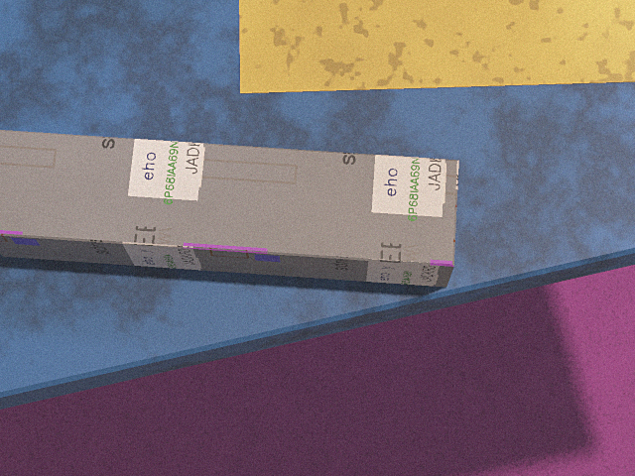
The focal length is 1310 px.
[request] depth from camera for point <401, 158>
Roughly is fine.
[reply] Its depth is about 563 mm.
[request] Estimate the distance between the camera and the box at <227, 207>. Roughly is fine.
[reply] The depth is 558 mm.
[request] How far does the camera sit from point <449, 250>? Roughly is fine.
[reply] Estimated at 552 mm.
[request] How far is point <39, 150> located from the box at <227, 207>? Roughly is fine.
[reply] ~86 mm
